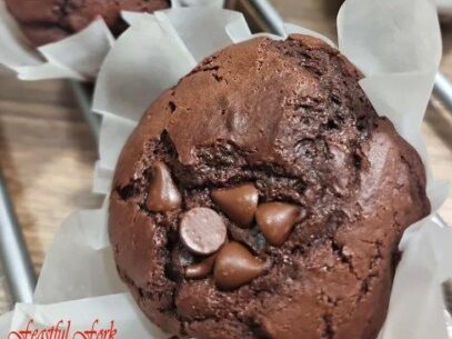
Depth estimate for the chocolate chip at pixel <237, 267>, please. around 8.7 in
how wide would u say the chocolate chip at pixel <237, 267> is around 0.4 in
